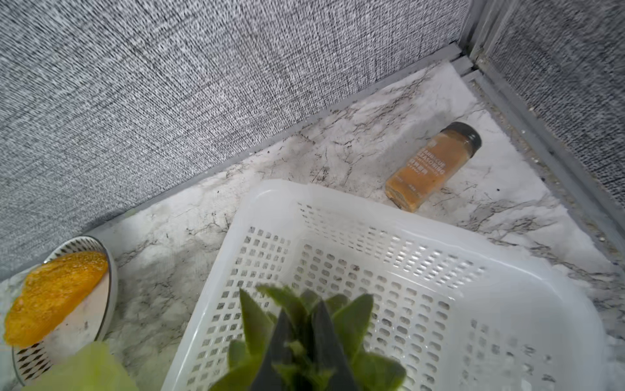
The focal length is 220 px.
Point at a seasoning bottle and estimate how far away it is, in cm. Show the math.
Pixel: (432, 165)
Opposite edges: (419, 150), (447, 180)
Apparent size = sqrt((447 - 419)^2 + (180 - 150)^2) = 41 px
Actual size: about 4.3 cm
Depth = focal length * actual size / apparent size = 220 * 4.3 / 41 = 23.1 cm
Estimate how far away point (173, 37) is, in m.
0.230
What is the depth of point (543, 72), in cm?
27.4
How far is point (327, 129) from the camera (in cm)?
34.3
